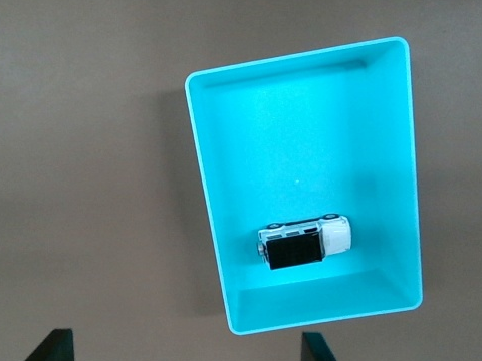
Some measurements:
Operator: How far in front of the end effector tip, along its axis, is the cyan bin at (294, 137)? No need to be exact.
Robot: 369 millimetres
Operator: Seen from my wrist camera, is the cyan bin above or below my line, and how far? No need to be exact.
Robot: 100 millimetres up
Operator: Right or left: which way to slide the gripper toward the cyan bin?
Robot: right
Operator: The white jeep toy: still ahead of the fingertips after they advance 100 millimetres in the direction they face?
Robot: yes
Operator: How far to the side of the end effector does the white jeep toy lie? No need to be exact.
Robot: 123 millimetres right
